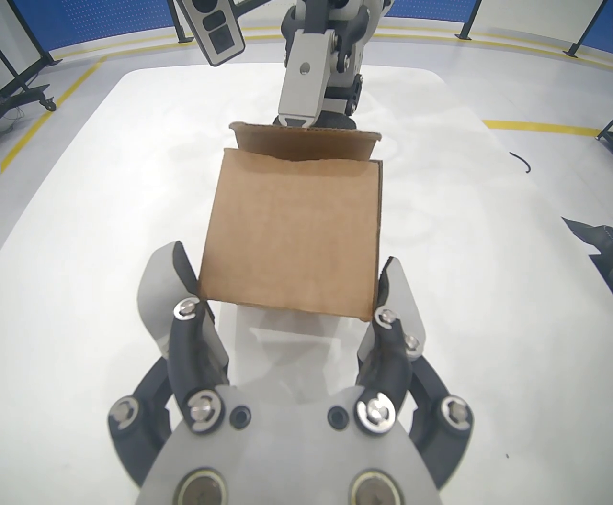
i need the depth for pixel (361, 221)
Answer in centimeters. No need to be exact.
11 cm
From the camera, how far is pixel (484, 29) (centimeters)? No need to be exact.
232 cm
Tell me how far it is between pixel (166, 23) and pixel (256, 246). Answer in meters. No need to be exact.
3.28 m
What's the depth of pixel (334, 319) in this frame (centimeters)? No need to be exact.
17 cm
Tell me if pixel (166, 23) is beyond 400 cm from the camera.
no
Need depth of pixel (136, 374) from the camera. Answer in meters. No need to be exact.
0.15 m
